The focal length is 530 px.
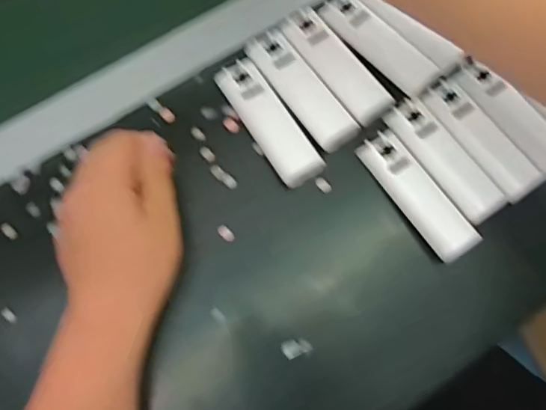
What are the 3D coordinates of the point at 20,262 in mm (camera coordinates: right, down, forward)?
(-184, 42, 389)

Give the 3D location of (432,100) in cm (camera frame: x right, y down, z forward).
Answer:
(12.6, -8.2, 42.1)

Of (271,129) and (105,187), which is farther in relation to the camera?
(271,129)

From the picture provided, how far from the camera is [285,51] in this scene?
42.0 cm

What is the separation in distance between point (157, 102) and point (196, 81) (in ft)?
0.115

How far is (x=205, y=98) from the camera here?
1.390ft

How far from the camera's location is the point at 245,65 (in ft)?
1.386

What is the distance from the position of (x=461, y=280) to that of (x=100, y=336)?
22.17 inches

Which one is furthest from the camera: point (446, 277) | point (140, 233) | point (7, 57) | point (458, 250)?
point (446, 277)

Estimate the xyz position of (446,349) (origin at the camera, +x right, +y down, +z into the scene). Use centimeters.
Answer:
(24.4, 20.3, 75.4)

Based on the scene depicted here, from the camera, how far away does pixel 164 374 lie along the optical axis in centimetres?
70.5

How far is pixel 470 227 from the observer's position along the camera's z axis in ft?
1.283

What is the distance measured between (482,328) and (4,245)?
2.026 feet

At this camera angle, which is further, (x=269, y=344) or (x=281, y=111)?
(x=269, y=344)

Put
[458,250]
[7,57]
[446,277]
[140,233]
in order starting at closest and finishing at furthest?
[140,233], [458,250], [7,57], [446,277]

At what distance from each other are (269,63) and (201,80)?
0.056 meters

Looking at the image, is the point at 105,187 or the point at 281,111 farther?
the point at 281,111

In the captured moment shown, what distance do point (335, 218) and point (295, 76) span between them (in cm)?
37.7

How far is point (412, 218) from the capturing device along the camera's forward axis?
39.7cm

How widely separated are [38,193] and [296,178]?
194mm

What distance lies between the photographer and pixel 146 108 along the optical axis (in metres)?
0.423

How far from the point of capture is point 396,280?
0.772m

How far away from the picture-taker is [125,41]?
2.460 ft
